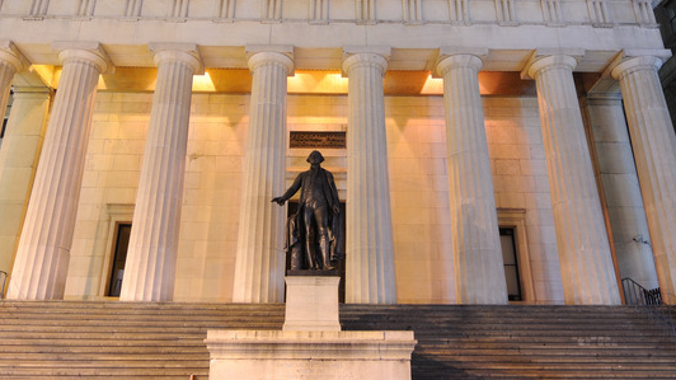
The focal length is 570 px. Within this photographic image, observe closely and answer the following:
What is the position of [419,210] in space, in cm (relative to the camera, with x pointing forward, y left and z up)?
(2339, -334, -82)

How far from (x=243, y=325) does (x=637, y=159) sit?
48.0 ft

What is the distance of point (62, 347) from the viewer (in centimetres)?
1272

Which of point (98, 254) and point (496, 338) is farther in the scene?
point (98, 254)

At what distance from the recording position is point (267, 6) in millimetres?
20315

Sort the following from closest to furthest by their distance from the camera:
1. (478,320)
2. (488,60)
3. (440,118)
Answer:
(478,320) < (488,60) < (440,118)

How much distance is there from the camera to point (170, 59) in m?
19.6

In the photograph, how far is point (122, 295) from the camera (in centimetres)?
1683

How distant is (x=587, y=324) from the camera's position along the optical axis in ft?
48.6

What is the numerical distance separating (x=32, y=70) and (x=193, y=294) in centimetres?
1097

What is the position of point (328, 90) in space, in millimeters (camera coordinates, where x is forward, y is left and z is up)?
(24259, 424, 4293)

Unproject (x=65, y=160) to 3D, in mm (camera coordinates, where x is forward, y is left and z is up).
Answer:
(18265, 8985, 964)

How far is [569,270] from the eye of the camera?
717 inches

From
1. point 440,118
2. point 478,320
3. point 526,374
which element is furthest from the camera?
point 440,118

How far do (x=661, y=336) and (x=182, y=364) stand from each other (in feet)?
37.2

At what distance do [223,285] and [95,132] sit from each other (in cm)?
867

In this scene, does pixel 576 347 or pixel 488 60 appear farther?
pixel 488 60

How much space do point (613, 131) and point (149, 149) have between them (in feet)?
60.3

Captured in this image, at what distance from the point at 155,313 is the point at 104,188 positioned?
386 inches

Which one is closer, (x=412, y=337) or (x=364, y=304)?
(x=412, y=337)

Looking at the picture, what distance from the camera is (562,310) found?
51.5ft

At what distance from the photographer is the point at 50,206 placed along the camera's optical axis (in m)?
17.6

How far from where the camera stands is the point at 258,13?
20.3 metres
